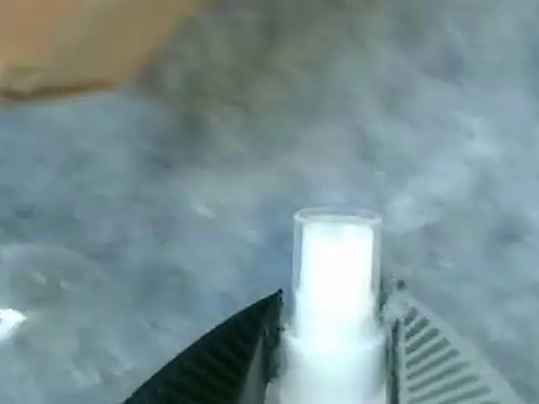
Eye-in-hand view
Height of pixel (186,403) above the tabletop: 3.4 cm
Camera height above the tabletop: 11.1 cm
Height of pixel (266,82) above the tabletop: 0.0 cm
